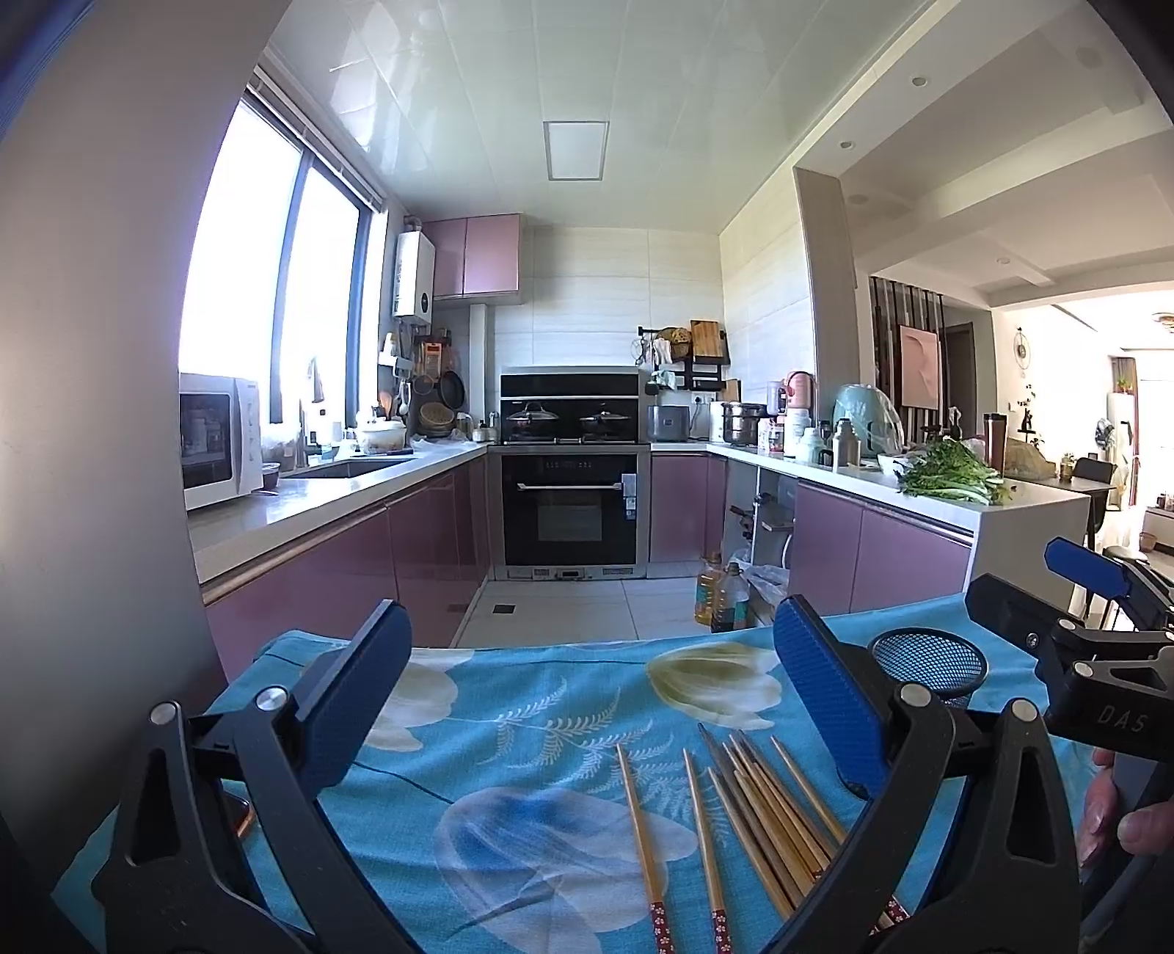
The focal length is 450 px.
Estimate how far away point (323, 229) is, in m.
1.66
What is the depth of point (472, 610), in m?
2.07
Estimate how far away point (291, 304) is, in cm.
150.7
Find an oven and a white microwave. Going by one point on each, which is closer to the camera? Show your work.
Oven: pixel (569, 508), depth ≈ 250.8 cm
White microwave: pixel (218, 409), depth ≈ 64.0 cm
Compare the depths: 64.0 < 250.8
Answer: white microwave
